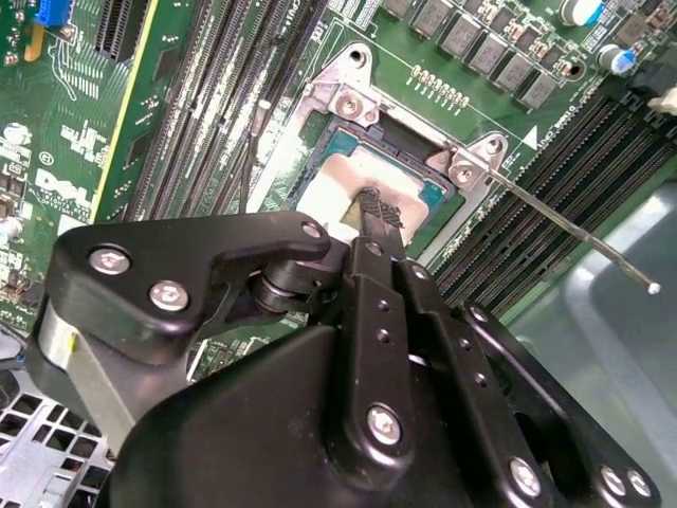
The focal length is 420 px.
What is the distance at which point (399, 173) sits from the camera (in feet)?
0.479

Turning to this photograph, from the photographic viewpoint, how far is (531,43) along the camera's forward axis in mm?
128

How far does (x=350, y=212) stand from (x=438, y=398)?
83 mm

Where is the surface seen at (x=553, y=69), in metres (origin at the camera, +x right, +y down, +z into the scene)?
(0.069, -0.058, 0.132)

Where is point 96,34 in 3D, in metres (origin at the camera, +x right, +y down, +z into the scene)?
(-0.071, -0.064, 0.122)

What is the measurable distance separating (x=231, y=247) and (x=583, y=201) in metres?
0.131

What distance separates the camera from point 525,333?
7.17 inches

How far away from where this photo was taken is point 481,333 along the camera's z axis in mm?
110

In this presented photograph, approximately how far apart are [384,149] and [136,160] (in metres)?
0.083

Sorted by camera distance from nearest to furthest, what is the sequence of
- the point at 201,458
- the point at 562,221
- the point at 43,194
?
the point at 201,458 < the point at 562,221 < the point at 43,194

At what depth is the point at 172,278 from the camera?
2.90 inches

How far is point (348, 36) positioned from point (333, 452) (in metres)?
0.117

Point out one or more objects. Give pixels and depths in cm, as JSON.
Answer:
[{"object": "cpu", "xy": [344, 180], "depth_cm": 14.8}, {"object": "lever", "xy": [585, 236], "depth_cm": 10.3}]

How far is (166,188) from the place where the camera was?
156mm

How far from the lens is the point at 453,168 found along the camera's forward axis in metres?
0.146

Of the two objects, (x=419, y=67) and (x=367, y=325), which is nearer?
(x=367, y=325)

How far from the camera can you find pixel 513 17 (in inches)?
4.88

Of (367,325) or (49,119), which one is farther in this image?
(49,119)
